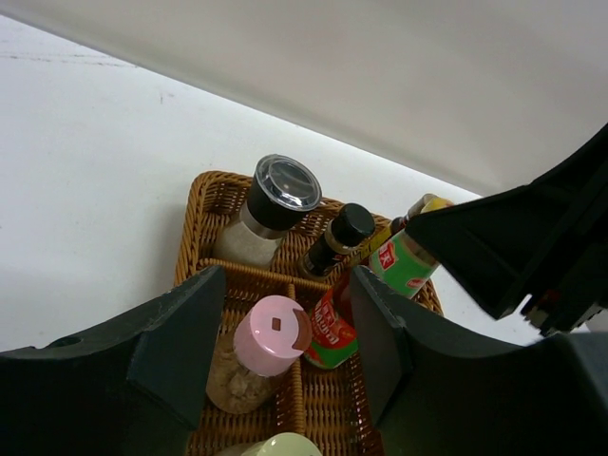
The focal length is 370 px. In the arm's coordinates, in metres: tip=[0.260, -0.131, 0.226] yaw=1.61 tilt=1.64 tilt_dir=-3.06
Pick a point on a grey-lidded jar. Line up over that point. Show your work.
Grey-lidded jar: pixel (283, 192)
Where the gripper would land: (167, 425)
Offset right in the image ≈ 0.028 m
Offset up in the image ≈ 0.143 m
Image right, in the arm's axes = (cos(yaw), sin(yaw)) = (cos(1.61), sin(1.61)) = (-0.039, 0.999)
Image up, in the arm's axes = (-sin(yaw), cos(yaw)) = (-0.999, -0.039)
Move = offset right · image right + offset up · image up = 0.028 · (-0.039, 0.999) + 0.143 · (-0.999, -0.039) = (-0.144, 0.022) m
Target = tip + move = (0.260, -0.131) + (-0.144, 0.022) = (0.116, -0.109) m
Length of the move = √((-0.144)² + 0.022²) = 0.146 m
Lined up to begin with (within 0.02 m)? 0.146 ≥ 0.02, so no
